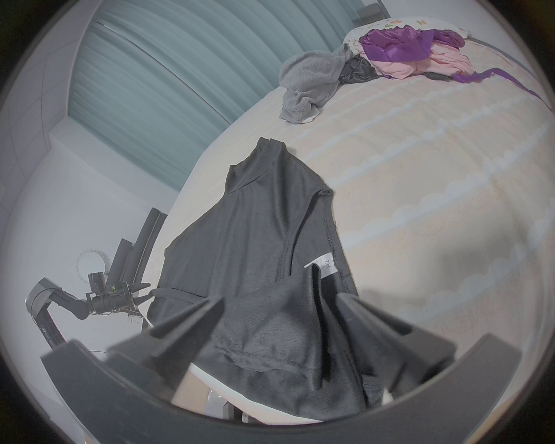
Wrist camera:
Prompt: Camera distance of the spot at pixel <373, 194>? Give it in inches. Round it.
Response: The camera is 5 in from the spot at pixel <373, 194>.

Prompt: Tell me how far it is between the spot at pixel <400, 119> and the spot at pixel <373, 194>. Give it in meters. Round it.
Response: My estimate is 0.13 m.

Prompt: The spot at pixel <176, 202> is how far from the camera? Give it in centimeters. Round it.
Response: About 91 cm.

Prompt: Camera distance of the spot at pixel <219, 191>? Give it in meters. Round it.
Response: Somewhere near 0.40 m.

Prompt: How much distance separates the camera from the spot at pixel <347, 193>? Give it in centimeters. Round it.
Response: Roughly 15 cm from the viewpoint.

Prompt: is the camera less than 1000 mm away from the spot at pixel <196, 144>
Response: no

